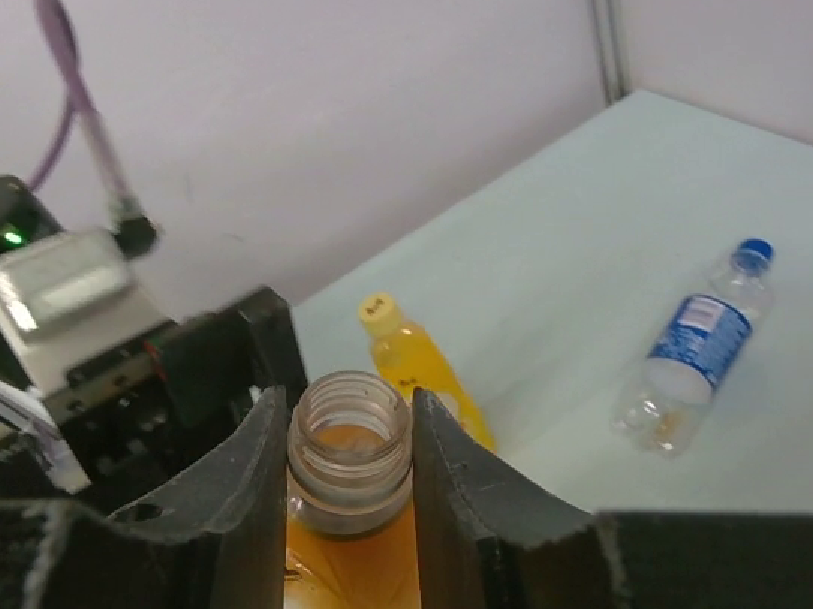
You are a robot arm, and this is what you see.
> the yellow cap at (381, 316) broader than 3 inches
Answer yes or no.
no
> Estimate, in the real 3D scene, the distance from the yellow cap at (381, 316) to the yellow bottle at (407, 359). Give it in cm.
4.8 centimeters
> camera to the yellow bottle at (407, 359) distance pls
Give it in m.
0.456 meters
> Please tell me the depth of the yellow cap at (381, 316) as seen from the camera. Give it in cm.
43.0 centimeters
